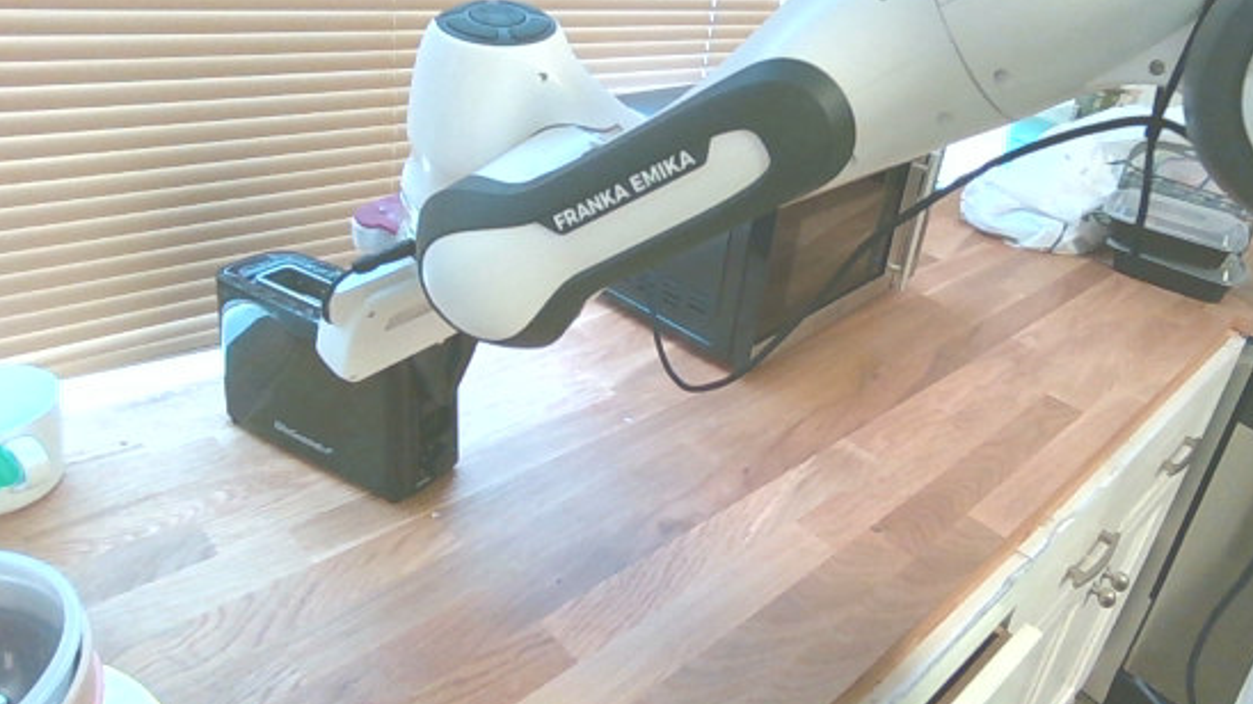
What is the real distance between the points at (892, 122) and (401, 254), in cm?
35.0
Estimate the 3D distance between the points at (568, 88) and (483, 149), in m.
0.064
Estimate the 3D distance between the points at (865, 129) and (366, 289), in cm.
35.5
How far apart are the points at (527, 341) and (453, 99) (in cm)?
15.1
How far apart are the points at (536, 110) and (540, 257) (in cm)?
12.2
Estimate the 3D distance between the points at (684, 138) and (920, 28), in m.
0.109
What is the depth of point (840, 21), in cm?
38.7
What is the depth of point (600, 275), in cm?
44.6
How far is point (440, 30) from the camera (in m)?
0.519
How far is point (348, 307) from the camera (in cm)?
58.2
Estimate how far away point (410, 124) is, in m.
0.554
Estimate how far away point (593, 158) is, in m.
0.427
